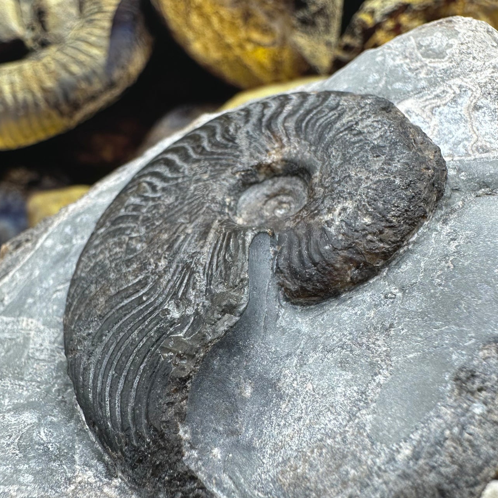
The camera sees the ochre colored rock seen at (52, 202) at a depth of 162 mm.
